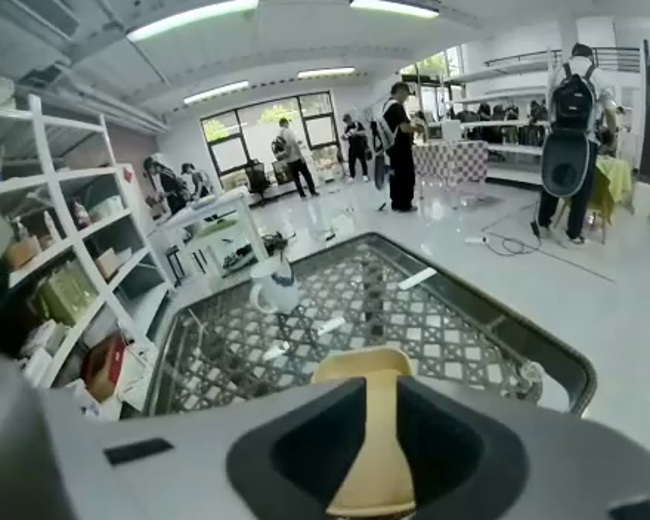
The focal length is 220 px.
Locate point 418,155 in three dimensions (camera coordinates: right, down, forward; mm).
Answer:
(1201, -1416, 2647)

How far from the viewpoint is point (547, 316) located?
2.632ft

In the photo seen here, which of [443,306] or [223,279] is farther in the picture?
[223,279]

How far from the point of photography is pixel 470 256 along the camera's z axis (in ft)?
4.803

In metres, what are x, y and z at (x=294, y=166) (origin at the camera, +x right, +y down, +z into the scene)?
(-0.657, -1.896, 4.442)

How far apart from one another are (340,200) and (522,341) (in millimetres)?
3888

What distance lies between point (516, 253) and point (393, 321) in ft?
5.385

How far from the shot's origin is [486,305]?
292mm

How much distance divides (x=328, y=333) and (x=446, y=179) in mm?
2558

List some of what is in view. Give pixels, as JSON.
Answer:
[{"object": "container", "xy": [368, 445]}]

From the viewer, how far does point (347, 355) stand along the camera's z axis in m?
0.257

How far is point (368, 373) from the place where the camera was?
0.267 metres

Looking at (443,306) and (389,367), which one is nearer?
(389,367)

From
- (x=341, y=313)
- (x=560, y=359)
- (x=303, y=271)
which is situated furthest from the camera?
(x=303, y=271)

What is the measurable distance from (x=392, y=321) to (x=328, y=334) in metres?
0.111

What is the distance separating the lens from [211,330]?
477 millimetres

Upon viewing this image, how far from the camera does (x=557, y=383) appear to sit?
0.539 feet

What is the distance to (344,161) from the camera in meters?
5.873
